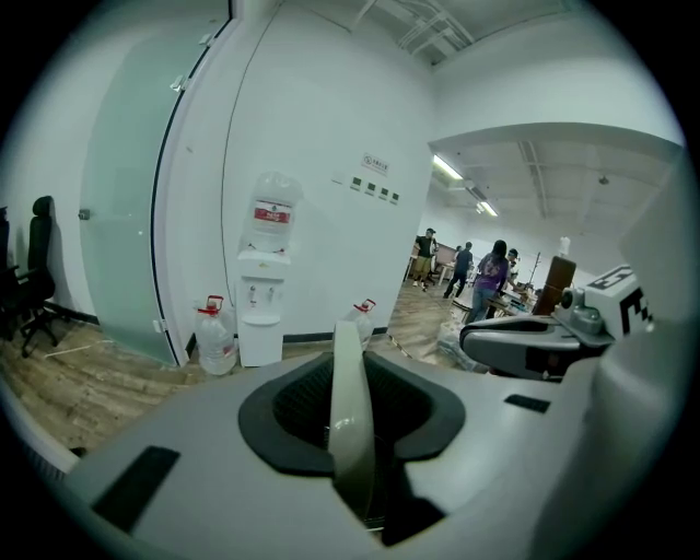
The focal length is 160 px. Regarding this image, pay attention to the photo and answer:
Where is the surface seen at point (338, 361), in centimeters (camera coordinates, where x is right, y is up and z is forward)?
(-0.7, -5.7, 10.2)

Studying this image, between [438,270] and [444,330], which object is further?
[438,270]

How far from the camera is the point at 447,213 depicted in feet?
15.39

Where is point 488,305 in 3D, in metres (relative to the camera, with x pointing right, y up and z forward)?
(1.747, -0.373, 1.703)

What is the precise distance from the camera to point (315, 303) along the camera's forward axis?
1.34 m

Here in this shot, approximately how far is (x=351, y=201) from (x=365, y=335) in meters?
1.08

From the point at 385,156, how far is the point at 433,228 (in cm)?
414.2

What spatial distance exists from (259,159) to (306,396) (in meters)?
1.19

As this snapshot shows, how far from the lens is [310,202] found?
104.9 centimetres

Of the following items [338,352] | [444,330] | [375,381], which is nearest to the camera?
[375,381]

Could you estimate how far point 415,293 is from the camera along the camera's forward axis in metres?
3.60

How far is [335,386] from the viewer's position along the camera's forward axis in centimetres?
8.7

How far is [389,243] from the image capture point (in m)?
1.44

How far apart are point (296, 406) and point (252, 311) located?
100.2cm

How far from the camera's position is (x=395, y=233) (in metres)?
1.43

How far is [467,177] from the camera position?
3.00 meters

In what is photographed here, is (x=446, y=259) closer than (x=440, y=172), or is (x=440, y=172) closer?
(x=440, y=172)

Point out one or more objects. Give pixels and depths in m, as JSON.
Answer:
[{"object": "white strip", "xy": [350, 399], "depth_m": 0.080}]
